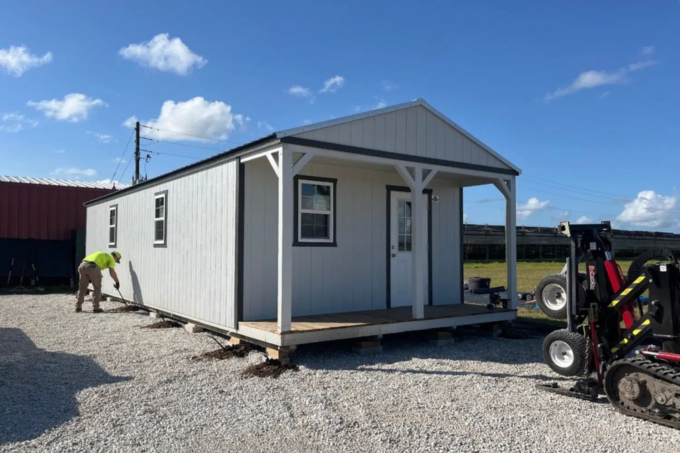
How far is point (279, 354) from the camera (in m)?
6.160
